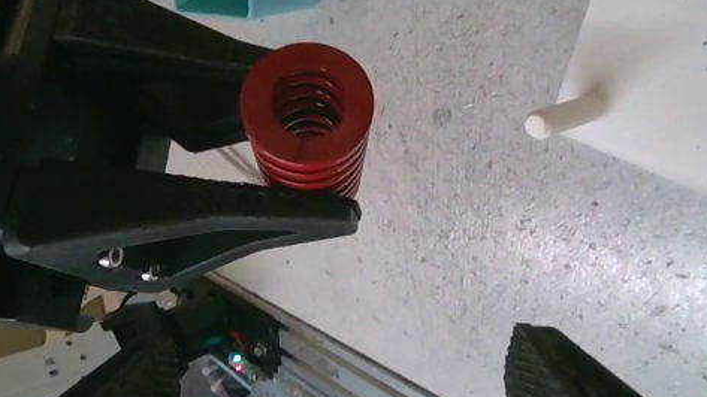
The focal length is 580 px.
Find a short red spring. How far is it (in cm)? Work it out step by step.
Position in the image: (308, 94)
Endpoints: (291, 186), (318, 44)
Size in pixels = sqrt((318 - 291)^2 + (186 - 44)^2) = 145 px
Actual size: about 3.3 cm
Depth = focal length * actual size / size in pixels = 580 * 3.3 / 145 = 13.2 cm
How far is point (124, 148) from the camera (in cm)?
19.1
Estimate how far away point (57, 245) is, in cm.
13.3
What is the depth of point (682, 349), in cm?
30.6
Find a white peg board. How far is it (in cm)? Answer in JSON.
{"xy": [694, 42], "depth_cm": 26.3}
